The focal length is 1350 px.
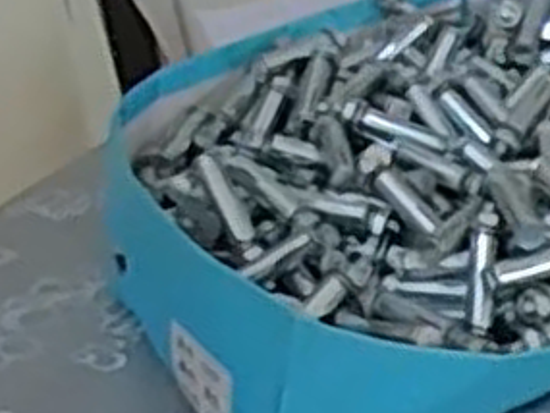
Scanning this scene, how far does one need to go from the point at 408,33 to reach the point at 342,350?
22.8cm

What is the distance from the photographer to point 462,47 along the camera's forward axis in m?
0.662

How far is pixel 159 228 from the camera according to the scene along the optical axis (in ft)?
1.914

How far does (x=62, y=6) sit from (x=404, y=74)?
31.85 inches

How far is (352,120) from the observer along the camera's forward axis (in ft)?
2.044

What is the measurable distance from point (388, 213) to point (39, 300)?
197 millimetres

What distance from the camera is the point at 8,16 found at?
4.475ft

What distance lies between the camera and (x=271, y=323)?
51.5 centimetres

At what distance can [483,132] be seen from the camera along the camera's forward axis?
0.616m

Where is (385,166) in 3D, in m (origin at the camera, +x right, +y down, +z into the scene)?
(0.047, -0.017, 0.582)

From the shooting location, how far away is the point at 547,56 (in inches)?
25.79

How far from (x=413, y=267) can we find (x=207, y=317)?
3.41 inches

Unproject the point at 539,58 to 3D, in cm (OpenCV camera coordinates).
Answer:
(12.9, -7.2, 65.7)

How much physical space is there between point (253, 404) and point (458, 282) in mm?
100

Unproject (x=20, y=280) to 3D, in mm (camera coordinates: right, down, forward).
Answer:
(-127, 38, 694)

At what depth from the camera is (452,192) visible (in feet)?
1.932

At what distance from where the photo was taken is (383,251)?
0.573 meters
